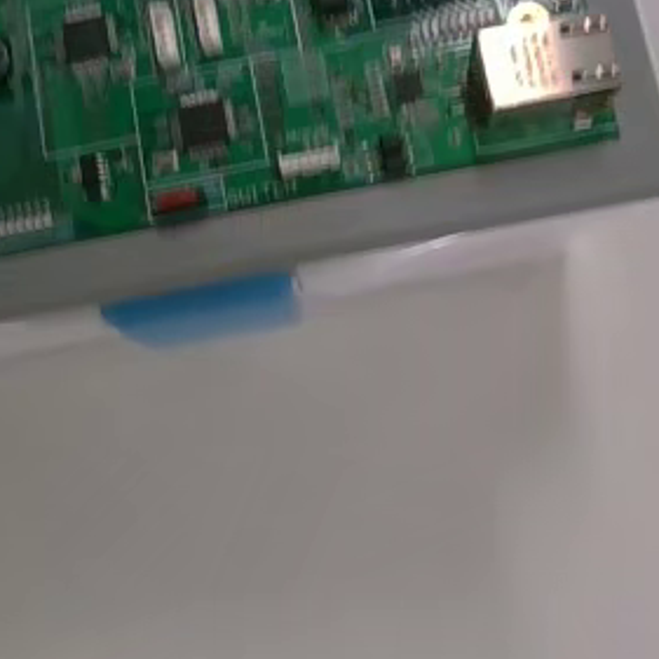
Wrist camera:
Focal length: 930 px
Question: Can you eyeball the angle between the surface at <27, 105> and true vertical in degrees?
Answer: 89°

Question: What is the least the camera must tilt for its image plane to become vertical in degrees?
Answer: 81°

